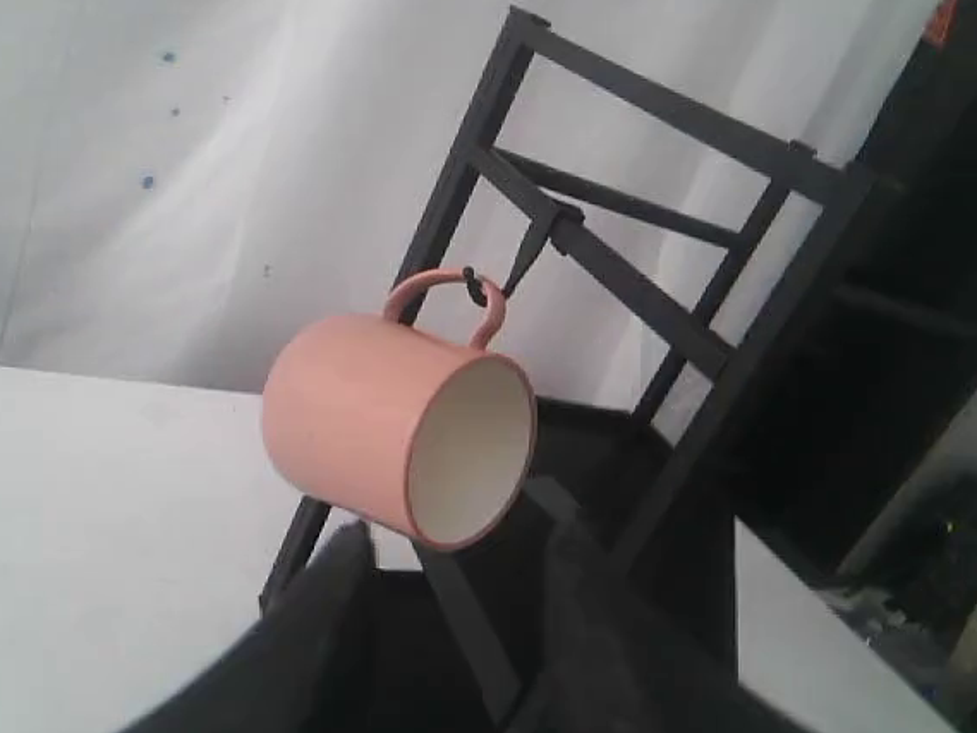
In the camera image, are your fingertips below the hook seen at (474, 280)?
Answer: Yes.
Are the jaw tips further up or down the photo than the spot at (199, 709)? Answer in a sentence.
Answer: In the photo, the jaw tips appear further up.
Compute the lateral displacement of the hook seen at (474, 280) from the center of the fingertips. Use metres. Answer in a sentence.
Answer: The left/right displacement of the hook seen at (474, 280) relative to the tool tip is 0.007 meters right.
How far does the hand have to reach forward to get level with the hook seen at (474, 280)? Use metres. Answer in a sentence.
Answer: The axial distance from the jaws to the hook seen at (474, 280) is 0.238 meters.
